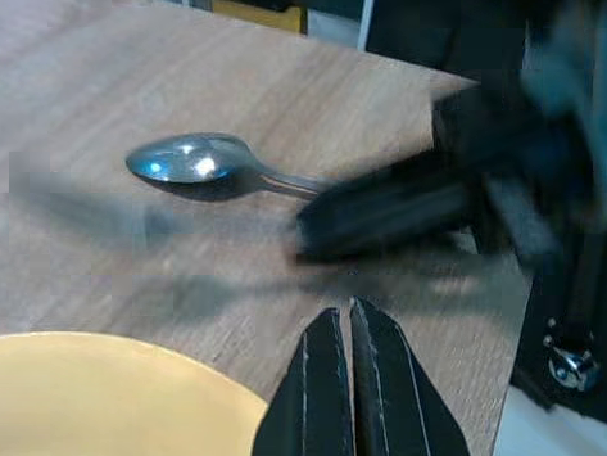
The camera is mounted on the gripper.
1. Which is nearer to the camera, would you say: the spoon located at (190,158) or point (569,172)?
point (569,172)
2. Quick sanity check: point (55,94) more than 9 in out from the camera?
yes
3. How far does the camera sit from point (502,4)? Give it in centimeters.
~16.7 cm
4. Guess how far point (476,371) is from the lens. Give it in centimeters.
~18.6 cm
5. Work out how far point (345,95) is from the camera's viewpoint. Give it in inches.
~12.4 in
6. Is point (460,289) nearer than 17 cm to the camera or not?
no
